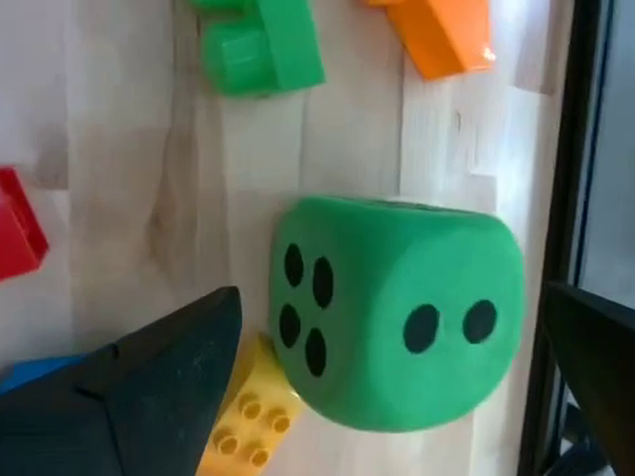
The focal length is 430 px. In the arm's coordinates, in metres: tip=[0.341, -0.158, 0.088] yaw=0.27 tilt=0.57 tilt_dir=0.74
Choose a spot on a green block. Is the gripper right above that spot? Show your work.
Green block: pixel (397, 292)
Where the gripper would land: (336, 281)
Offset right in the image: about 0.013 m
Offset up in the image: about -0.003 m
Image right, in the arm's axes = (cos(yaw), sin(yaw)) = (cos(0.27), sin(0.27)) = (0.964, 0.267)
Image up, in the arm's axes = (-sin(yaw), cos(yaw)) = (-0.267, 0.964)
Move = offset right * image right + offset up * image up = 0.013 * (0.964, 0.267) + (-0.003) * (-0.267, 0.964) = (0.013, 0.001) m
Target = tip + move = (0.341, -0.158) + (0.013, 0.001) = (0.354, -0.157) m
Length of the move = sqrt(0.013^2 + 0.001^2) = 0.013 m
Lined up (within 0.02 m)? 0.013 < 0.02, so yes
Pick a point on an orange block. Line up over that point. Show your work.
Orange block: pixel (441, 25)
Where the gripper would land: (336, 281)
Offset right in the image: about 0.066 m
Offset up in the image: about 0.101 m
Image right, in the arm's axes = (cos(yaw), sin(yaw)) = (cos(0.27), sin(0.27)) = (0.964, 0.267)
Image up, in the arm's axes = (-sin(yaw), cos(yaw)) = (-0.267, 0.964)
Move = offset right * image right + offset up * image up = 0.066 * (0.964, 0.267) + 0.101 * (-0.267, 0.964) = (0.037, 0.115) m
Target = tip + move = (0.341, -0.158) + (0.037, 0.115) = (0.378, -0.043) m
Length of the move = sqrt(0.037^2 + 0.115^2) = 0.121 m
Lined up before moving (within 0.02 m)? 0.121 >= 0.02, so no
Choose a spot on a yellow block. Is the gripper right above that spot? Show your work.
Yellow block: pixel (262, 403)
Where the gripper would land: (336, 281)
Offset right in the image: about -0.013 m
Offset up in the image: about -0.061 m
Image right, in the arm's axes = (cos(yaw), sin(yaw)) = (cos(0.27), sin(0.27)) = (0.964, 0.267)
Image up, in the arm's axes = (-sin(yaw), cos(yaw)) = (-0.267, 0.964)
Move = offset right * image right + offset up * image up = -0.013 * (0.964, 0.267) + (-0.061) * (-0.267, 0.964) = (0.004, -0.062) m
Target = tip + move = (0.341, -0.158) + (0.004, -0.062) = (0.345, -0.220) m
Length of the move = sqrt(0.004^2 + (-0.062)^2) = 0.062 m
Lined up (within 0.02 m)? 0.062 >= 0.02, so no
